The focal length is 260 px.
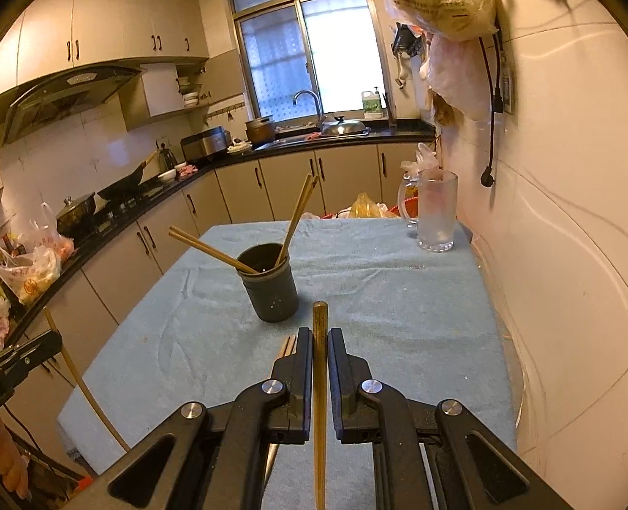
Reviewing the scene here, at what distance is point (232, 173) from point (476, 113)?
4.984 ft

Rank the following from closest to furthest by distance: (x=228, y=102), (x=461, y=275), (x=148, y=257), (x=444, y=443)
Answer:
1. (x=444, y=443)
2. (x=461, y=275)
3. (x=148, y=257)
4. (x=228, y=102)

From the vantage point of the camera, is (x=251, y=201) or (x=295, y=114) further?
(x=295, y=114)

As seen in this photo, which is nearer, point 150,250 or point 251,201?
point 150,250

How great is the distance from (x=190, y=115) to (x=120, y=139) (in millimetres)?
816

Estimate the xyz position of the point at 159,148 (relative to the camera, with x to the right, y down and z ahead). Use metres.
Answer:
(-1.239, -0.873, 1.699)

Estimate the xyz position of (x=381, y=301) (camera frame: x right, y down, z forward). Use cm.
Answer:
(10.8, 7.4, 39.9)

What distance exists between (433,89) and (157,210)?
1.342 meters

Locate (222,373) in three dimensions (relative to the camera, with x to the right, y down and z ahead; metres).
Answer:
(-0.132, 0.167, 0.327)

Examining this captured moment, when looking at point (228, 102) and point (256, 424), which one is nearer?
point (256, 424)

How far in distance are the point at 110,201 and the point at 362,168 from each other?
1545 millimetres

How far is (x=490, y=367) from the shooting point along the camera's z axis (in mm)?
255

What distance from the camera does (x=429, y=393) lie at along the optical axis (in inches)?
9.98

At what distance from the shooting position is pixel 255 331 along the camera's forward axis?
0.390 metres

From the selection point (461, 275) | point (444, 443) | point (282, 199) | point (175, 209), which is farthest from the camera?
point (282, 199)

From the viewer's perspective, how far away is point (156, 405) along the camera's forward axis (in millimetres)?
280

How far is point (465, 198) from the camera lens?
82.6 cm

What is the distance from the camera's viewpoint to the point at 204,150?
1.551m

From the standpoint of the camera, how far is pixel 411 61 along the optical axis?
126.4 cm

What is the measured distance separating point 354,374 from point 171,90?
2103mm

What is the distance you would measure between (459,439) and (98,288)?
4.110 feet

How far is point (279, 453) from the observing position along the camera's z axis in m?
0.222

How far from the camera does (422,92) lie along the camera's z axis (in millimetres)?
1261
